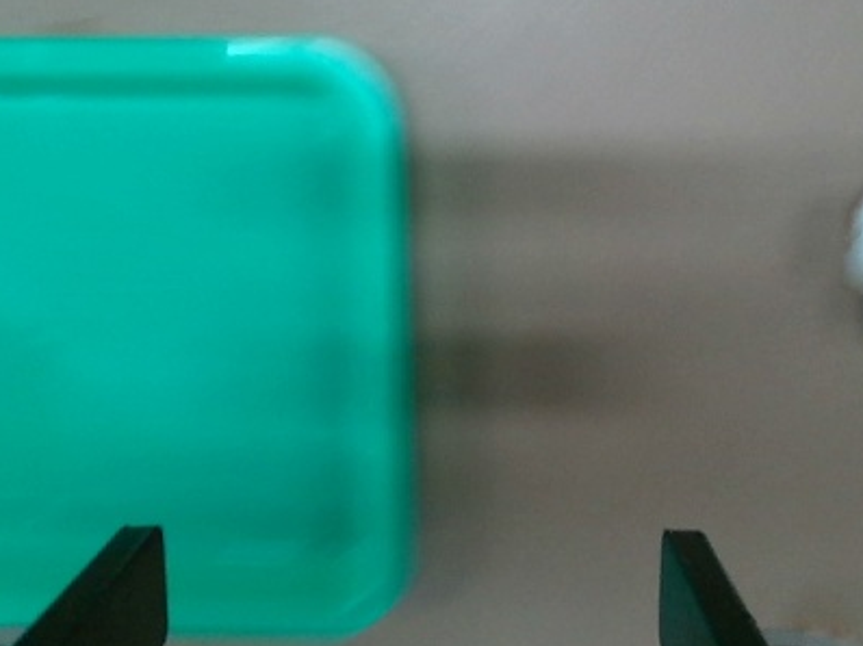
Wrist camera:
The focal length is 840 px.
In the wrist camera image, what side-to-side and up-down translation aligns the tool tip with the green tray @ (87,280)? I need it in centimetres.
About 16.4 cm to the left and 2.0 cm up.
Give the along-axis distance from the fingertip plane to the green tray. I need it in centimetres.
21.9 cm forward.
